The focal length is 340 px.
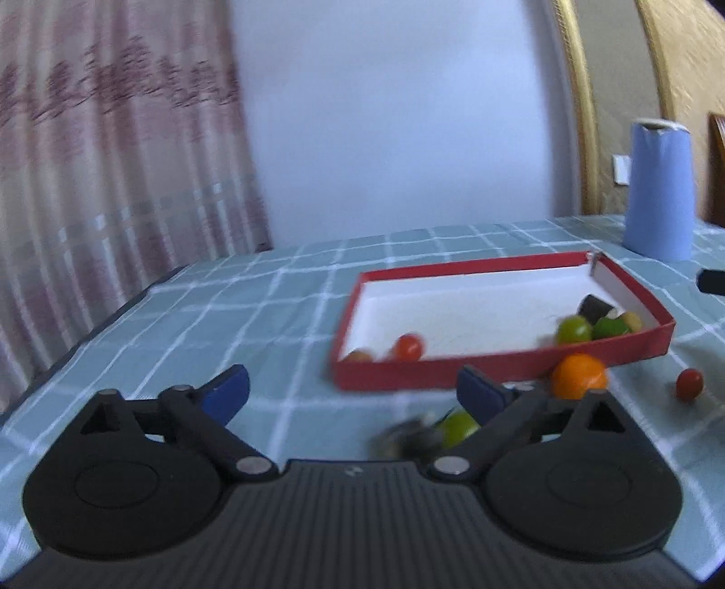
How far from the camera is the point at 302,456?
0.205 meters

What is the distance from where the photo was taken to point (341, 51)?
3.281ft

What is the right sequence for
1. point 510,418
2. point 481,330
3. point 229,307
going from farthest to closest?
point 229,307, point 481,330, point 510,418

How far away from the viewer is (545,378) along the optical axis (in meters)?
0.228

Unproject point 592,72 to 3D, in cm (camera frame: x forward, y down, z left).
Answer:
(68.3, -65.9, -73.5)

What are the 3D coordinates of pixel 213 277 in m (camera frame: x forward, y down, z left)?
(0.608, -0.018, 0.267)

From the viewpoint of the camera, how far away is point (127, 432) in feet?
0.210

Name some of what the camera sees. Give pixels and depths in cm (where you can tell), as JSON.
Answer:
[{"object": "tall blue cylinder", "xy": [659, 195]}, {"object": "curtain", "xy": [113, 158], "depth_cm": 77.2}, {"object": "small red tomato", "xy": [688, 384]}, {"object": "white floor", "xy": [468, 313], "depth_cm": 34.5}, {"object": "green fruit", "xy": [457, 426], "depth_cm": 17.9}]

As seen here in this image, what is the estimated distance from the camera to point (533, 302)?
33.9 centimetres

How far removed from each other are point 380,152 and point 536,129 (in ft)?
1.818

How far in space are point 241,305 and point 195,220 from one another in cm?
78.0

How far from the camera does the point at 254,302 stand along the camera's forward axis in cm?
46.1

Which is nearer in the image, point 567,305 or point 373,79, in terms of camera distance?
point 567,305

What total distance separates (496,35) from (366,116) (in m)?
0.559

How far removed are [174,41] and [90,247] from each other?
2.641 ft

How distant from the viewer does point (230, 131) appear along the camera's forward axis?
1.214 metres

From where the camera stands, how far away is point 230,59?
3.636ft

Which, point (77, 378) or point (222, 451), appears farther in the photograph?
point (77, 378)
